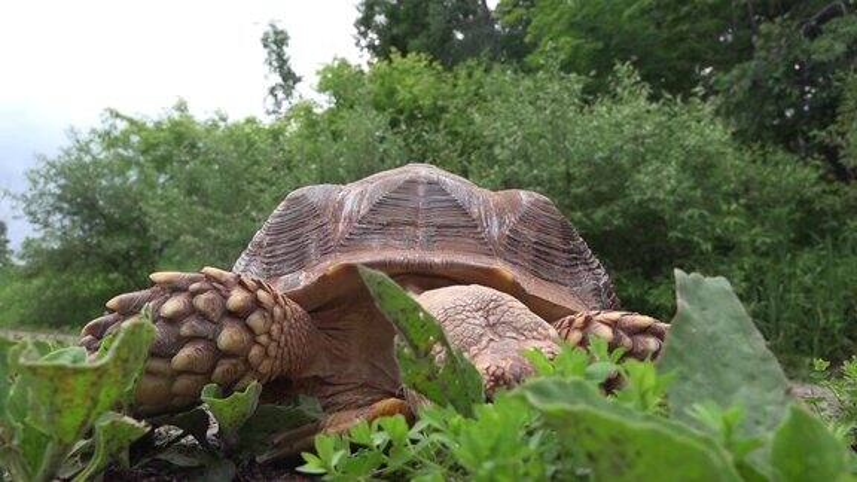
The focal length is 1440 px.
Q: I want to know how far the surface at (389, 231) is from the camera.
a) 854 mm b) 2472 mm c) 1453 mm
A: c
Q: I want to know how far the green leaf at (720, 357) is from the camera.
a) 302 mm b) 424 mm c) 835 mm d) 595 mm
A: c
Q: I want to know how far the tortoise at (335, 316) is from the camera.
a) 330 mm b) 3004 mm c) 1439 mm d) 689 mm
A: c
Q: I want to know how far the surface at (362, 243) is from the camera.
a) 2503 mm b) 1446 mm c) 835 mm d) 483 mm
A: b
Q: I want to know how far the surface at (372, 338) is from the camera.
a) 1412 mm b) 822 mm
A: a
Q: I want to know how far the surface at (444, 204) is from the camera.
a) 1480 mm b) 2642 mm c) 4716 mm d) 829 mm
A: a
